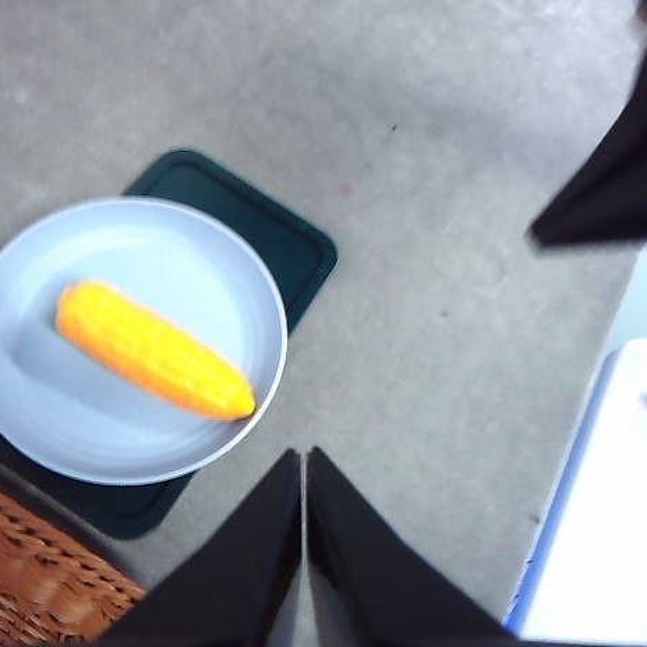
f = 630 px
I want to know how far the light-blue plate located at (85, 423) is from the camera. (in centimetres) 40.9cm
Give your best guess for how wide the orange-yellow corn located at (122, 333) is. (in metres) 0.043m
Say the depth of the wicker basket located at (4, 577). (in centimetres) 34.6cm
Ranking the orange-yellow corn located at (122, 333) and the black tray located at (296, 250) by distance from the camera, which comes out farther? the black tray
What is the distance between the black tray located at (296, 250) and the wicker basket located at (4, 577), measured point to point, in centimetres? 29.2cm
